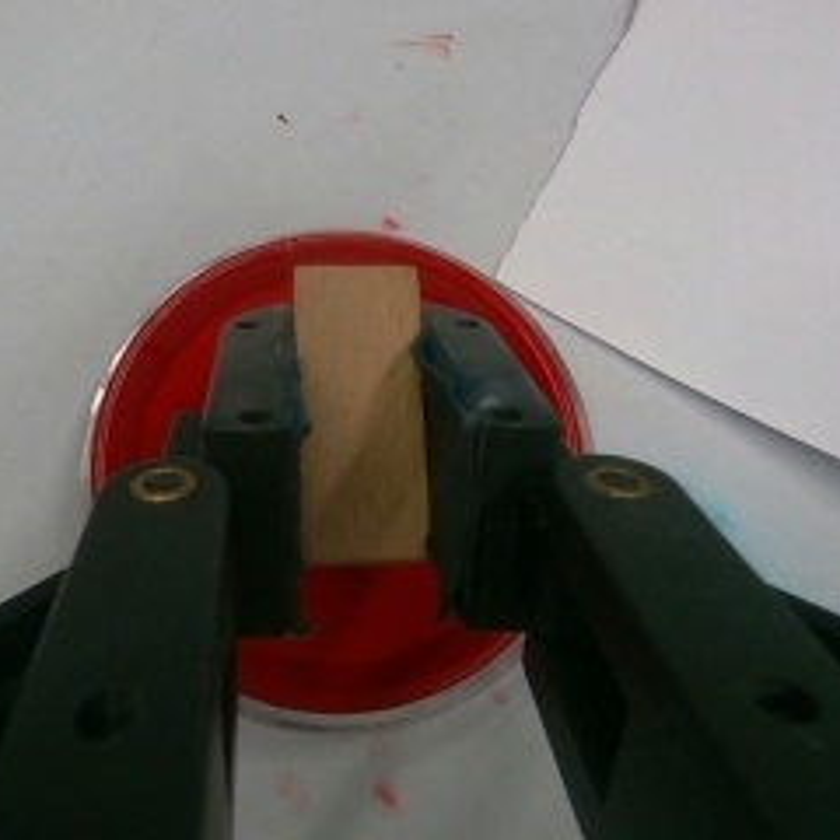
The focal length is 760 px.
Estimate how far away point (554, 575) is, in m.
0.08
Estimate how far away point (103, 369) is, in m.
0.14
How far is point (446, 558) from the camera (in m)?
0.09
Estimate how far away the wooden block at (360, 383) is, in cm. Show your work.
Physical span ≈ 3.9 cm
Edges: (356, 269), (367, 562)
Span in the image = √((367 - 356)² + (562 - 269)²) = 293 px
Distance = focal length × physical span / span in the image = 760 × 3.9 / 293 = 10.1 cm
